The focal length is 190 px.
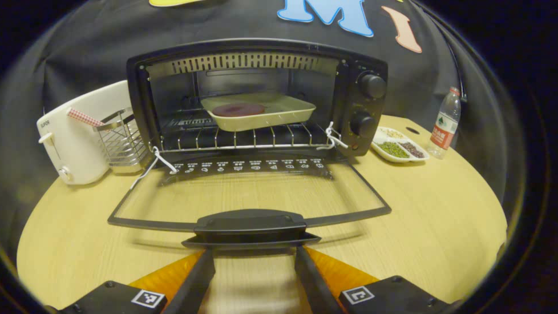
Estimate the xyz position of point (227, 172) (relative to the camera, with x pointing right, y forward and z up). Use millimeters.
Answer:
(-75, 259, -26)

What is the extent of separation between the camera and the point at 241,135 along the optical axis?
0.845ft

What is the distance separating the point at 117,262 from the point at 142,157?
0.212 m

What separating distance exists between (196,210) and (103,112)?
277 mm

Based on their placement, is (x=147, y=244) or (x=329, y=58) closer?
(x=147, y=244)

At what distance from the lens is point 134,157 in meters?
0.239

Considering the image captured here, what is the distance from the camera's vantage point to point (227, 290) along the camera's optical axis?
0.112m

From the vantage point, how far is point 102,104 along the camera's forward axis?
0.202m

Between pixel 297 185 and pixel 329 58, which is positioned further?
pixel 297 185

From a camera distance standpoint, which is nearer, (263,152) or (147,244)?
(147,244)

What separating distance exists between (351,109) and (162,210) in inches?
11.54

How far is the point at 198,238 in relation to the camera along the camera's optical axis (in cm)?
12.6

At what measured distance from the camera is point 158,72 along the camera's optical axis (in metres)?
0.180

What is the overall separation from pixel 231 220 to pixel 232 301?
8.5 cm

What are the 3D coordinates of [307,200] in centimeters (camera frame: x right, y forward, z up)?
(3.7, 22.4, -6.1)

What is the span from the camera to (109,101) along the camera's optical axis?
0.221 meters

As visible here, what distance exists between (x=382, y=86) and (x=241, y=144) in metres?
0.225

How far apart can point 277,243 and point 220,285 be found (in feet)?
0.231

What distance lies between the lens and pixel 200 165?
0.251 meters

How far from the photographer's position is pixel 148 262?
12.0 centimetres

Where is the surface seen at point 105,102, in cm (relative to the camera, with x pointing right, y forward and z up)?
(-31.1, 20.8, 13.1)
